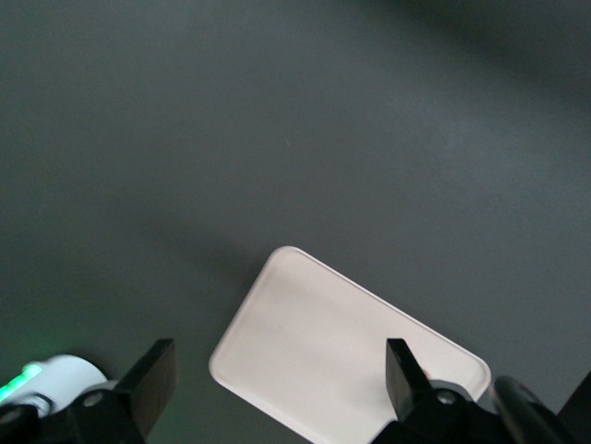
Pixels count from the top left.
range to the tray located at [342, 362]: 56 centimeters
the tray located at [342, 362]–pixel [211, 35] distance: 53 centimeters
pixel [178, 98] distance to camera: 54 centimeters
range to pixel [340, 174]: 52 centimeters
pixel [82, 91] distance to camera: 55 centimeters
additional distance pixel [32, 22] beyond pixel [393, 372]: 42 centimeters
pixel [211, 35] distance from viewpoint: 52 centimeters
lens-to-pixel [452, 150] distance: 50 centimeters
